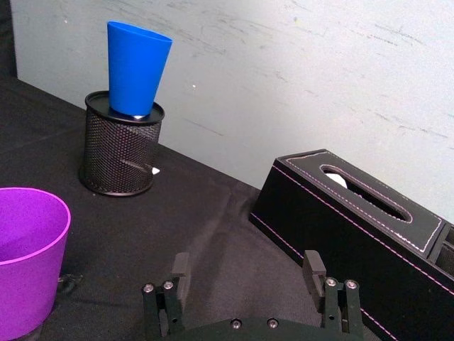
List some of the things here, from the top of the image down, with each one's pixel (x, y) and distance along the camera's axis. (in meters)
1. blue cup: [137, 57]; 0.259 m
2. black mesh pen holder: [120, 150]; 0.296 m
3. purple cup: [35, 224]; 0.188 m
4. black leather tissue box: [400, 253]; 0.244 m

